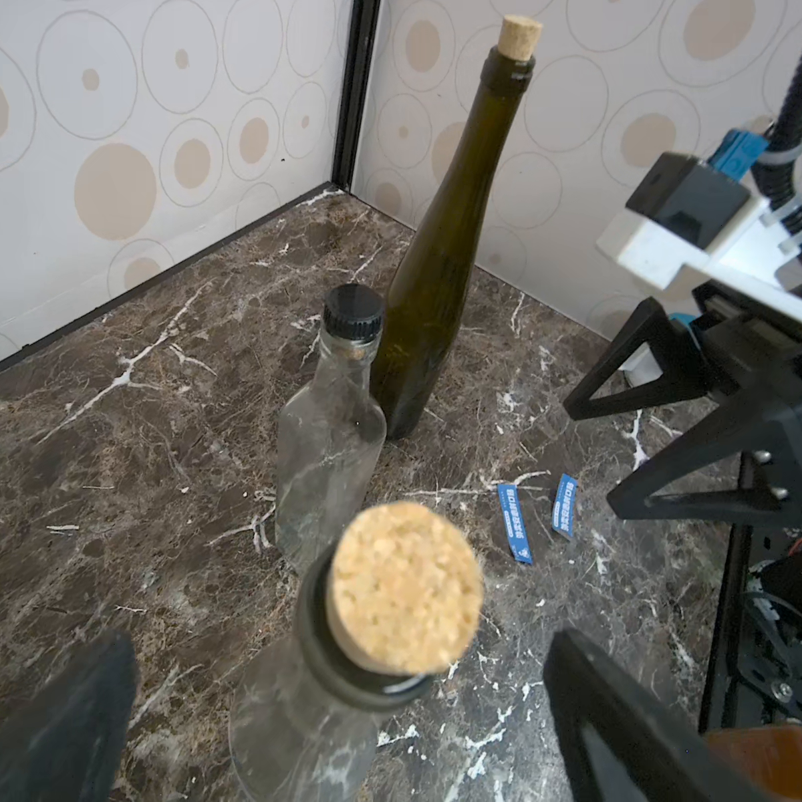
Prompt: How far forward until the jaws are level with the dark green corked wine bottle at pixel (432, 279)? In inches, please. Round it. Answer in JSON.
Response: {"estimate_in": 11}

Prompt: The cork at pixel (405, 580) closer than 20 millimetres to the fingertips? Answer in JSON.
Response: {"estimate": false}

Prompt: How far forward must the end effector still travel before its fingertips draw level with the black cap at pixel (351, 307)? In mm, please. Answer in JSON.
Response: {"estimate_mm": 136}

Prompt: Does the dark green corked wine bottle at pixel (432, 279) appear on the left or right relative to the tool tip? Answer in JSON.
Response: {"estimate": "right"}

